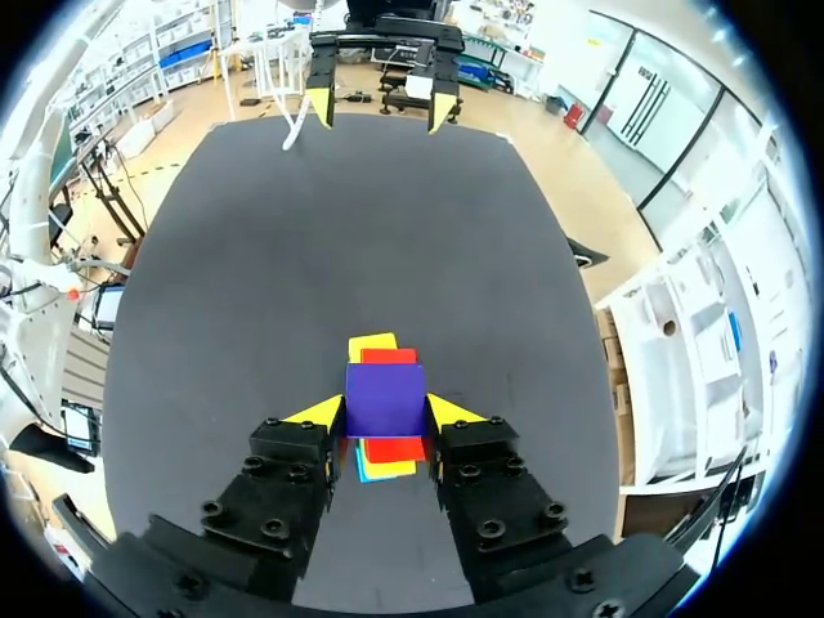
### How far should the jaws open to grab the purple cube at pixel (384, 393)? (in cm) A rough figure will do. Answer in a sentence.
To fit around the purple cube at pixel (384, 393), the fingers should spread 4 cm.

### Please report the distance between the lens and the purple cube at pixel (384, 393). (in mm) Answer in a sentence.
The range from the camera to the purple cube at pixel (384, 393) is 126 mm.

